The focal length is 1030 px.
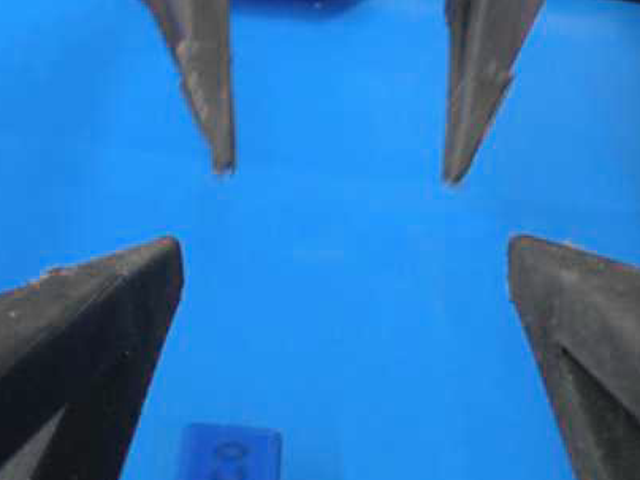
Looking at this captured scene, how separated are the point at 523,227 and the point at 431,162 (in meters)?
0.069

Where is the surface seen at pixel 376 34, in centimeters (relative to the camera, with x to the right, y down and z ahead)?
(3.8, -14.0, 69.5)

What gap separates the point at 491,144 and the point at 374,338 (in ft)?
0.595

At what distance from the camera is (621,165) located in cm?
62.4

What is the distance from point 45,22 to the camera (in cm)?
65.6

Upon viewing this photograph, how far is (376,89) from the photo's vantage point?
2.129 feet

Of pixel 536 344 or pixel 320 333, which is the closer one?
pixel 536 344

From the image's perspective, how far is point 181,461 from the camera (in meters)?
0.388

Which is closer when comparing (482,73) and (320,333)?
(482,73)

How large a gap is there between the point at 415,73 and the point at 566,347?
0.551m

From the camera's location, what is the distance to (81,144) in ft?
1.886

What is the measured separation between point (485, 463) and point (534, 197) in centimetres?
19.2

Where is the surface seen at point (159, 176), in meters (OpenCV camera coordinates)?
(-0.087, -0.034, 0.563)

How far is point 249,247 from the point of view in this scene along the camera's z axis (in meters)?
0.532

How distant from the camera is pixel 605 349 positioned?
114 millimetres

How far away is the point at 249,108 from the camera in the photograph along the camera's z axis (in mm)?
619

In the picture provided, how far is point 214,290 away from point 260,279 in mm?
24

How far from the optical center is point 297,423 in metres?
0.455

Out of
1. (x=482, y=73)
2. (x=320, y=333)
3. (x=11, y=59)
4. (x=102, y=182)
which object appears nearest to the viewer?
(x=482, y=73)

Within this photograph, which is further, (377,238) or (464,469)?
(377,238)

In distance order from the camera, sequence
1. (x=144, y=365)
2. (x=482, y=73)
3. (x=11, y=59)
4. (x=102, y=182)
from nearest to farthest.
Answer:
(x=144, y=365), (x=482, y=73), (x=102, y=182), (x=11, y=59)

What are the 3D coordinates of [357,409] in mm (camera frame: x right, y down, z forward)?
(17, 76, 464)

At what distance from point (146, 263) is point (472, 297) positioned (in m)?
0.401
